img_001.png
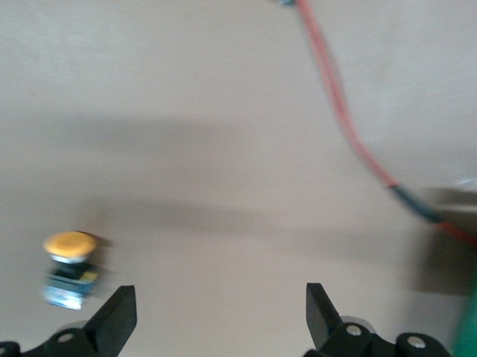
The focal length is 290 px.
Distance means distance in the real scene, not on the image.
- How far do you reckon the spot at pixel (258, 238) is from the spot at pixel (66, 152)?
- approx 21.4cm
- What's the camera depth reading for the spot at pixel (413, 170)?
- It's about 27.4cm away.
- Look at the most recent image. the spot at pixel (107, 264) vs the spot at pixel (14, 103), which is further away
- That would be the spot at pixel (107, 264).
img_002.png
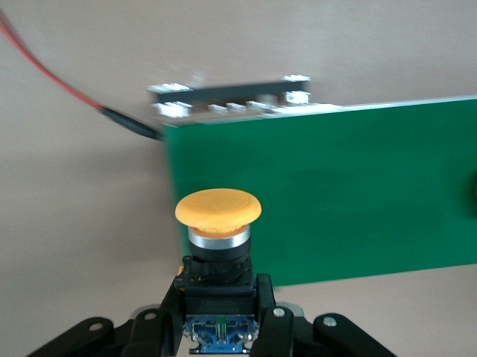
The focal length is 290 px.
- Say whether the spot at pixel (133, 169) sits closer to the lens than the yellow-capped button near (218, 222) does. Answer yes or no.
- no
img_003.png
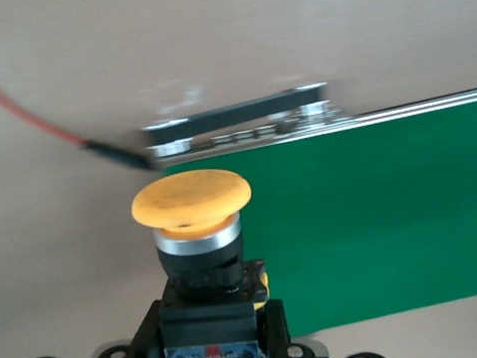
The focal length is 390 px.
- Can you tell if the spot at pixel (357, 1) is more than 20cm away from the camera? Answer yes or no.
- yes
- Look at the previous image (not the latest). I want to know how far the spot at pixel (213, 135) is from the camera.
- Its depth is about 21.6cm.
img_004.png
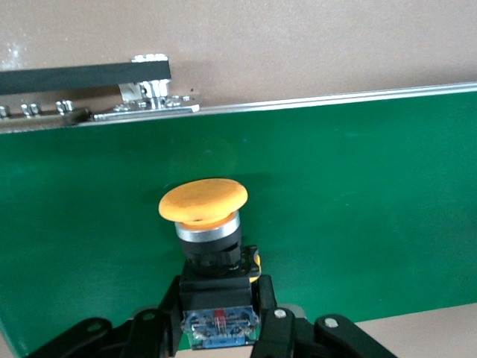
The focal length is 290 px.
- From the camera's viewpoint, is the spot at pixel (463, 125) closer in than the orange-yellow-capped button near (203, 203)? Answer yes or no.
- no
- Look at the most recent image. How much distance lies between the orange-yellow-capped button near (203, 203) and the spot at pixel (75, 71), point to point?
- It comes to 9.5cm.
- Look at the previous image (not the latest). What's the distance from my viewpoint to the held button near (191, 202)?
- I'd say 11.5cm.
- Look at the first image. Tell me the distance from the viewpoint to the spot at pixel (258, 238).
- Looks like 30.3cm.
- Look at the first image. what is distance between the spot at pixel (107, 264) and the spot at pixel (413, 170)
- About 33.7cm apart.
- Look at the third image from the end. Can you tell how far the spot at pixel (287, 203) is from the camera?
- Somewhere near 23.3cm.
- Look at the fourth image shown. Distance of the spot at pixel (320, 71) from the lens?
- It's 20.1cm away.
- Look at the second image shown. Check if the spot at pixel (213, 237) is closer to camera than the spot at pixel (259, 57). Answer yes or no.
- yes
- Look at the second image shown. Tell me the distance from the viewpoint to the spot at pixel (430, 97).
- Roughly 28.8cm.
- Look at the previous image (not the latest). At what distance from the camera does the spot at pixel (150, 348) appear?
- About 12.6cm from the camera.
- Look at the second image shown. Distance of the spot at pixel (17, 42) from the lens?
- Approximately 25.1cm.
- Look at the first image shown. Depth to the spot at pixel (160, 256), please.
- 31.6cm from the camera.
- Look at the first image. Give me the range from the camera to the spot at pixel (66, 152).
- The spot at pixel (66, 152) sits about 28.9cm away.
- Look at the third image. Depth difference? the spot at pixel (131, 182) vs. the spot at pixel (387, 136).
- The gap is 7.4cm.
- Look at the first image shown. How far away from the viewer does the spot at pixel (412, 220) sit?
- Maybe 28.7cm.
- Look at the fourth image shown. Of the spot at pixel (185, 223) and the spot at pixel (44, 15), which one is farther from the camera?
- It's the spot at pixel (44, 15).
